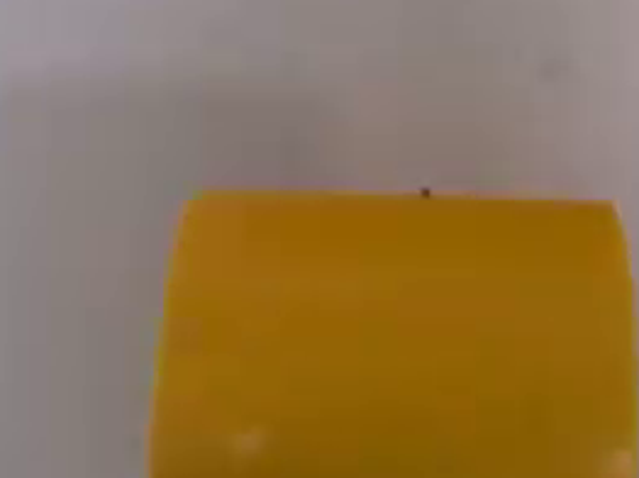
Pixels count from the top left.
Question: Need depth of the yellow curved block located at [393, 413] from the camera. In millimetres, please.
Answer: 66 millimetres.

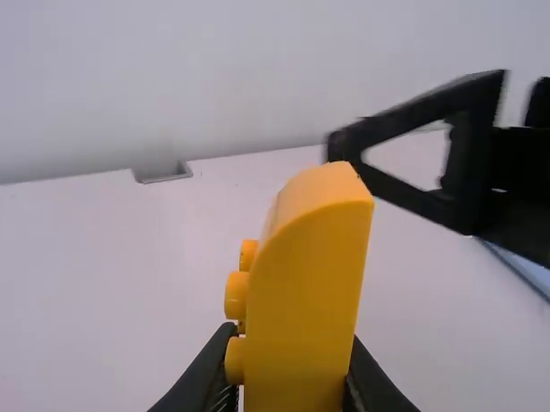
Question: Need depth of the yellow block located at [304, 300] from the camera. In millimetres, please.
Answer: 59 millimetres.

